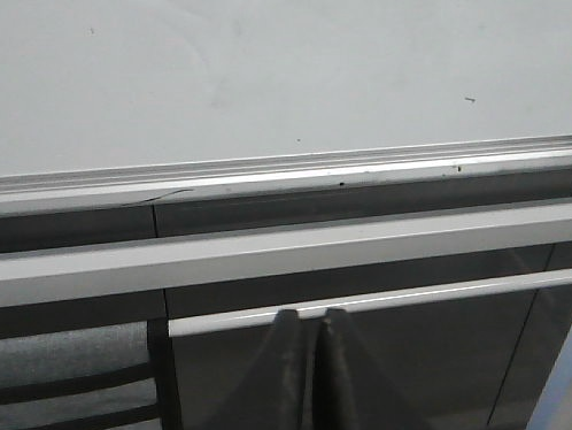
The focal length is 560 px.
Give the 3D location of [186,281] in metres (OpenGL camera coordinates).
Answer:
(-0.052, -0.035, -0.304)

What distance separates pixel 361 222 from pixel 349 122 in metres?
0.070

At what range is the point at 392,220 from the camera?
0.320 meters

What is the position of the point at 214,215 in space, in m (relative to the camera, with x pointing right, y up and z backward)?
(-0.037, 0.000, -0.292)

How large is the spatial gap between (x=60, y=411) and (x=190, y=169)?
0.181 metres

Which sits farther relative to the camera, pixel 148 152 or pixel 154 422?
pixel 154 422

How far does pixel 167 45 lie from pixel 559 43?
18.1 centimetres

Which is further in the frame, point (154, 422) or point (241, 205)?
point (154, 422)

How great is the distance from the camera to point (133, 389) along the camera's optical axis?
0.350 metres

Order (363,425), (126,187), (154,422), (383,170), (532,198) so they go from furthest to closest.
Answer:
(154,422) → (532,198) → (383,170) → (126,187) → (363,425)

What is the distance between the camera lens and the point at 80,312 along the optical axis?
1.054 feet

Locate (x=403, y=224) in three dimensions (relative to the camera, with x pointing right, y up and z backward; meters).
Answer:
(0.067, -0.006, -0.319)

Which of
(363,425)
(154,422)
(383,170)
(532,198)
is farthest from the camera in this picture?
(154,422)

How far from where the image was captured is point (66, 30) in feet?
0.723

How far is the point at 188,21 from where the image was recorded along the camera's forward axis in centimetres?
22.5

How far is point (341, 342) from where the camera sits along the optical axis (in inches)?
3.85

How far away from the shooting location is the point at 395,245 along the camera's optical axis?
0.319 metres

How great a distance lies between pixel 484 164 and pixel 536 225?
66 millimetres

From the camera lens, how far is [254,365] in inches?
3.54

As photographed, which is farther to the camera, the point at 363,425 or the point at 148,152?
the point at 148,152

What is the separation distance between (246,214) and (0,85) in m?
0.125

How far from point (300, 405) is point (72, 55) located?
0.192 metres

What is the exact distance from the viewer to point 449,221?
0.322m
